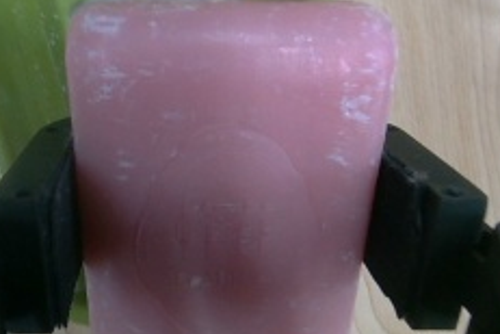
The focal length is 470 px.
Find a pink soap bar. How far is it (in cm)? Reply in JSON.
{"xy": [230, 90], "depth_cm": 7.1}
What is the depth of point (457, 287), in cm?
7.4
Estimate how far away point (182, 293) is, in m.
0.081
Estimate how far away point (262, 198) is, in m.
0.076
